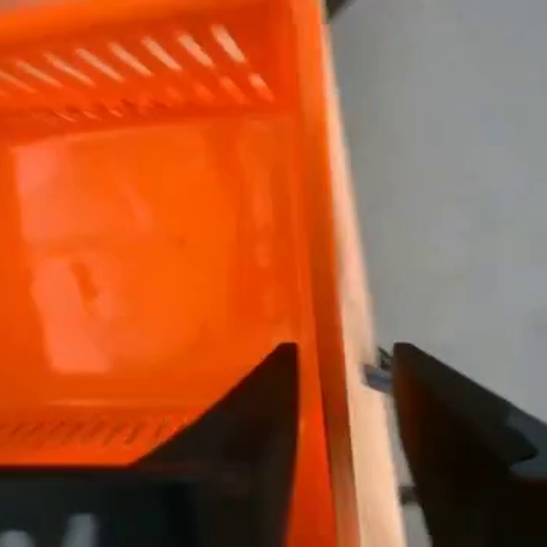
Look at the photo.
**lateral delta fingertips to the orange basket at column 76, row 210
Answer in centimetres. Leave out the unit. Use signs: + is right.**
-10.1

**Which way, up or down in its own camera frame, should the end effector shift to point directly at the orange basket at column 76, row 210?**
up

**find the forward offset of the orange basket at column 76, row 210 from the fingertips along the tool axis
Answer in centimetres. Leave out the unit.**
9.6

